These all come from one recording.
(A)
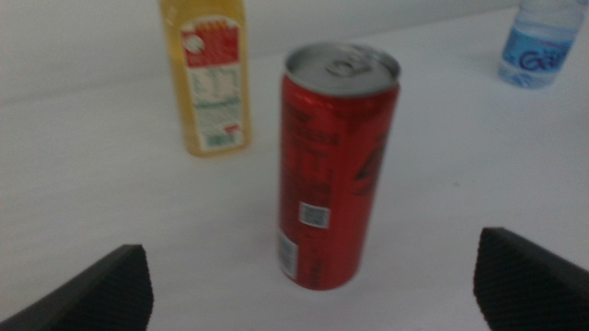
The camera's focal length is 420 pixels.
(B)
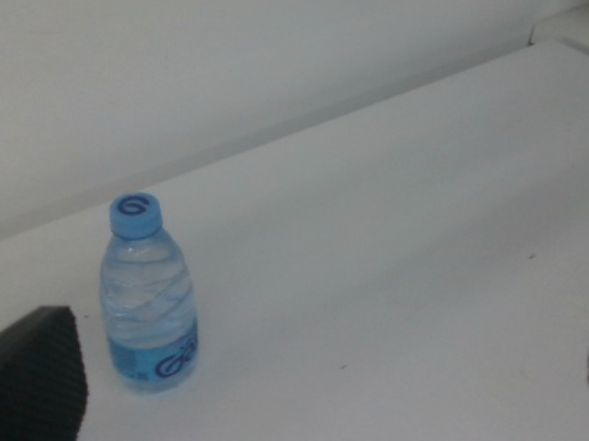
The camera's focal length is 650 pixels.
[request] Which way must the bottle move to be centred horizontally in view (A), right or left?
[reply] Left.
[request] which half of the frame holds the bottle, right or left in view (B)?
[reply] Left.
